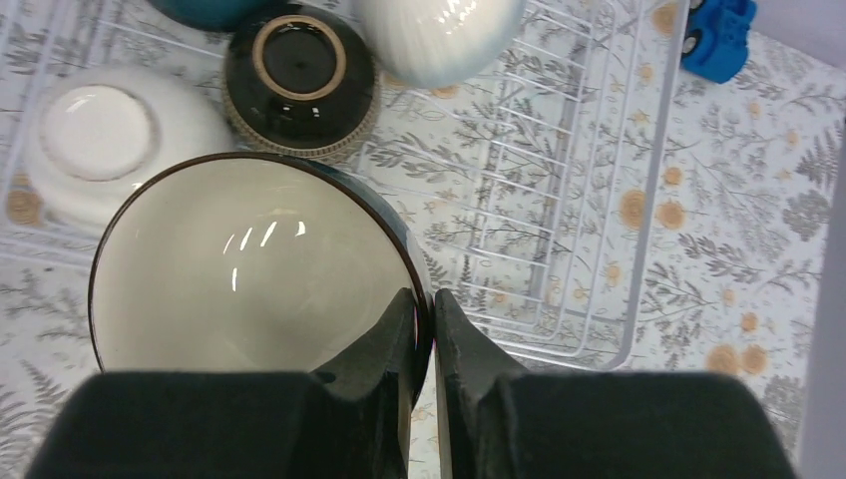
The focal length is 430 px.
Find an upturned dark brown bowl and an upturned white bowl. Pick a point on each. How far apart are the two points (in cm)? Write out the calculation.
Upturned dark brown bowl: pixel (300, 75), depth ≈ 25.9 cm
Upturned white bowl: pixel (101, 140), depth ≈ 22.9 cm
Gap in the image plane ≈ 10.9 cm
Depth gap = 25.9 - 22.9 = 3.0 cm
Total distance = √(gap in the image plane² + depth gap²) = √(10.9² + 3.0²) = 11.3 cm
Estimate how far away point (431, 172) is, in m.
0.37
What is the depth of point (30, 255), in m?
0.29
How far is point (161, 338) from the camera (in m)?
0.16
